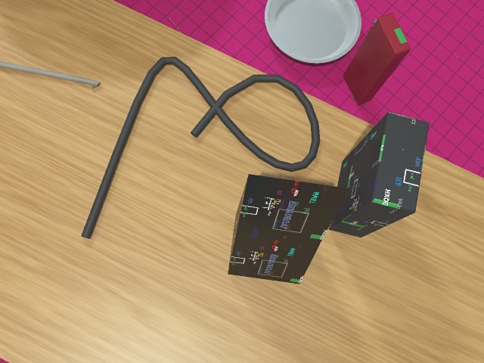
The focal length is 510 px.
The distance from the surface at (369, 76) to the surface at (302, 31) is 0.075 m.
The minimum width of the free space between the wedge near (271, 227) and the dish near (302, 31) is 0.119 m.
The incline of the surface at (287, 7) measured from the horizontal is 0°.
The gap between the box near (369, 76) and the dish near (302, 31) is 0.010 m.
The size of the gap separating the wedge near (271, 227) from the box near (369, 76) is 0.101 m.
